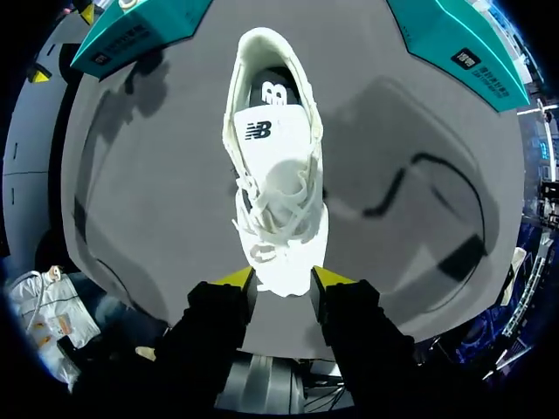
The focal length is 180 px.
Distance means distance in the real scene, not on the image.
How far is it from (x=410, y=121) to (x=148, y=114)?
440 mm

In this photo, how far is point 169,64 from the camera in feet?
0.748

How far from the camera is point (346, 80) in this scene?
218 millimetres

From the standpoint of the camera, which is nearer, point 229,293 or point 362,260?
point 229,293

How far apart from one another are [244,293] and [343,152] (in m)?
0.208

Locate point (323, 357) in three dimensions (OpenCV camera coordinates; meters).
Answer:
(0.080, 0.312, 0.266)

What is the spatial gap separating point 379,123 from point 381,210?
0.410ft

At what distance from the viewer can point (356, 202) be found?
0.775ft

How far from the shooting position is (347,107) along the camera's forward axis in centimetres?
22.3

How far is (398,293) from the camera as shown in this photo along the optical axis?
0.245 meters

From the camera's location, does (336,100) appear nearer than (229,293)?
No

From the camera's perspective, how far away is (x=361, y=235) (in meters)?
0.240

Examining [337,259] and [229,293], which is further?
[337,259]

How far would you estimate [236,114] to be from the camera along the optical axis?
0.147 meters

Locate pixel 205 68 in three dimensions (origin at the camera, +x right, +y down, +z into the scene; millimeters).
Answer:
(-128, -219, 227)

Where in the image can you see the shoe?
(271, 148)

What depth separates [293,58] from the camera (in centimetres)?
12.7

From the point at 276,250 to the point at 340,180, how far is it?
0.126 metres
